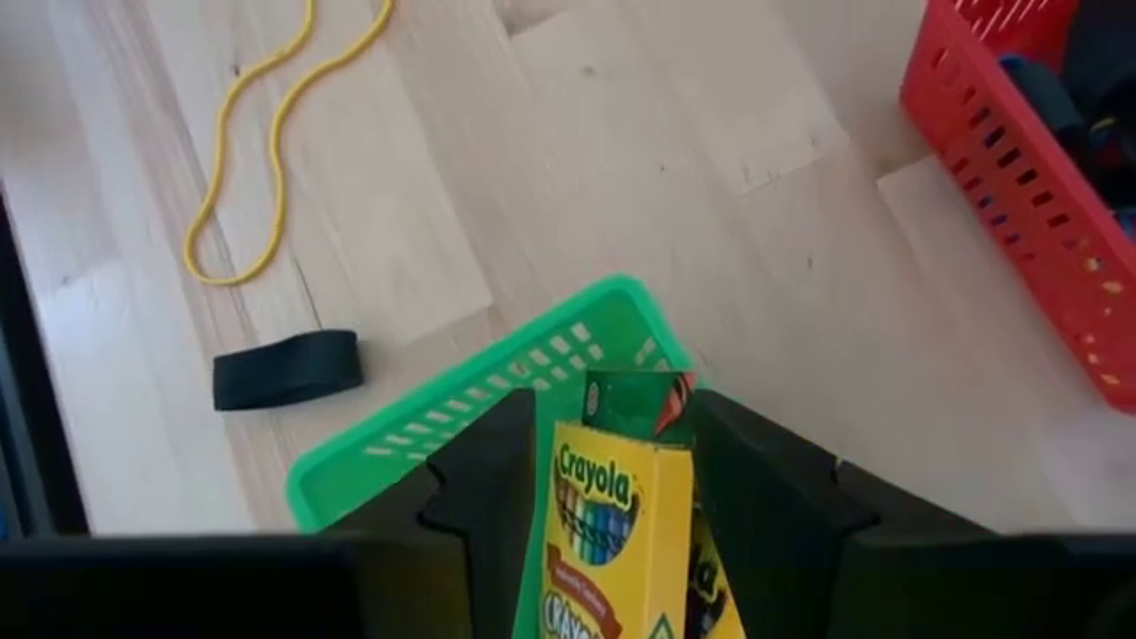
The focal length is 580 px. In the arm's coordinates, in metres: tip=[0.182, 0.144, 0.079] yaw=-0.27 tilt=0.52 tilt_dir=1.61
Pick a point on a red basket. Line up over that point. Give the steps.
Red basket: pixel (1042, 213)
Going straight down, the gripper lands at: (635, 409)
Gap right in the picture ≈ 0.112 m
Gap up in the picture ≈ 0.053 m
Picture right, in the arm's axes = (cos(yaw), sin(yaw)) = (cos(-0.27), sin(-0.27)) = (0.964, -0.267)
Picture up, in the arm's axes = (-sin(yaw), cos(yaw)) = (0.267, 0.964)
Move = gap right × picture right + gap up × picture up = 0.112 × (0.964, -0.267) + 0.053 × (0.267, 0.964) = (0.122, 0.021) m
Goal = tip + move = (0.182, 0.144) + (0.122, 0.021) = (0.304, 0.165) m
Distance to move = √(0.122² + 0.021²) = 0.124 m
Already lined up (within 0.02 m)? 0.124 ≥ 0.02, so no
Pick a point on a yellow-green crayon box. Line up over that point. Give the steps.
Yellow-green crayon box: pixel (616, 526)
Going straight down, the gripper lands at: (635, 409)
Gap right in the picture ≈ -0.005 m
Gap up in the picture ≈ -0.029 m
Picture right, in the arm's axes = (cos(yaw), sin(yaw)) = (cos(-0.27), sin(-0.27)) = (0.964, -0.267)
Picture up, in the arm's axes = (-sin(yaw), cos(yaw)) = (0.267, 0.964)
Move = gap right × picture right + gap up × picture up = -0.005 × (0.964, -0.267) + (-0.029) × (0.267, 0.964) = (-0.013, -0.027) m
Goal = tip + move = (0.182, 0.144) + (-0.013, -0.027) = (0.169, 0.117) m
Distance to move = √((-0.013)² + (-0.027)²) = 0.030 m
Already lined up (within 0.02 m)? 0.030 ≥ 0.02, so no
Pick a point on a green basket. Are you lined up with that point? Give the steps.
Green basket: pixel (606, 331)
Going straight down, the gripper lands at: (635, 409)
Gap right in the picture ≈ -0.009 m
Gap up in the picture ≈ 0.022 m
Picture right, in the arm's axes = (cos(yaw), sin(yaw)) = (cos(-0.27), sin(-0.27)) = (0.964, -0.267)
Picture up, in the arm's axes = (-sin(yaw), cos(yaw)) = (0.267, 0.964)
Move = gap right × picture right + gap up × picture up = -0.009 × (0.964, -0.267) + 0.022 × (0.267, 0.964) = (-0.003, 0.024) m
Goal = tip + move = (0.182, 0.144) + (-0.003, 0.024) = (0.179, 0.168) m
Distance to move = √((-0.003)² + 0.024²) = 0.024 m
Lined up (within 0.02 m)? 0.024 ≥ 0.02, so no
